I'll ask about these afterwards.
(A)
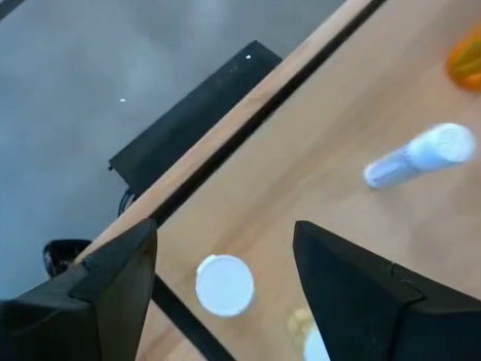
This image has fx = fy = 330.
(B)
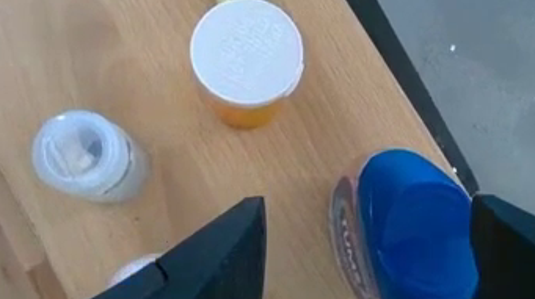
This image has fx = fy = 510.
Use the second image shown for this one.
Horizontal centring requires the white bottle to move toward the right.
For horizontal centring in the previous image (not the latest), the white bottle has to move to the left.
